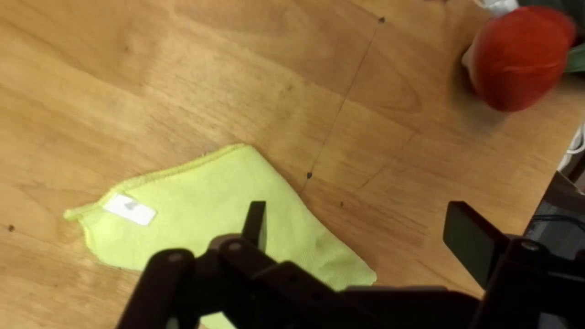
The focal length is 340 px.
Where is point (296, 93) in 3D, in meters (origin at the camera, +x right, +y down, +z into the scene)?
(0.003, -0.067, 0.307)

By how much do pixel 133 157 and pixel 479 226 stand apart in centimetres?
27.7

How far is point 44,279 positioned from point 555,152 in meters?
0.509

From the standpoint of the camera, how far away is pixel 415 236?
1.111ft

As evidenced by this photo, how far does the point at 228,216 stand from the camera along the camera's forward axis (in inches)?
12.24

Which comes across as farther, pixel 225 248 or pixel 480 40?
pixel 480 40

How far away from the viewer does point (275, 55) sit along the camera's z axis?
301mm

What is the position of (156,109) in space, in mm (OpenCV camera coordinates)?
(-121, -50, 298)

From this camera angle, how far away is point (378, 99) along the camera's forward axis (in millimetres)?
315

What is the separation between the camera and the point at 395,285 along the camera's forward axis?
344 millimetres

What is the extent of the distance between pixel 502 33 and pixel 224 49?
0.219 m

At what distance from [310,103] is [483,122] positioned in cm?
17.2

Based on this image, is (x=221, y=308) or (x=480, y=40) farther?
(x=480, y=40)

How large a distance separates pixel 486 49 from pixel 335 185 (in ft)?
0.545

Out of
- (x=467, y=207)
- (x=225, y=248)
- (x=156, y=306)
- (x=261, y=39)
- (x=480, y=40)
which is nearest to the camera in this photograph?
(x=156, y=306)

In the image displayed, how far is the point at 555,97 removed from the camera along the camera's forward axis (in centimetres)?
33.1

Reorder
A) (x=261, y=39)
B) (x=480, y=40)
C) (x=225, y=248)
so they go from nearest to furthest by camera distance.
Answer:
1. (x=225, y=248)
2. (x=480, y=40)
3. (x=261, y=39)

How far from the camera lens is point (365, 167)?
1.061ft

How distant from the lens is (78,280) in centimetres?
31.3

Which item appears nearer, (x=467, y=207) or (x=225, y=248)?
(x=225, y=248)

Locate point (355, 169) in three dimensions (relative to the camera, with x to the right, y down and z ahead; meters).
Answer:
(0.060, 0.003, 0.323)

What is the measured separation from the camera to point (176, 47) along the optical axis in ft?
0.958

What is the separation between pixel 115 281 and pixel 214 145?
15.9 centimetres
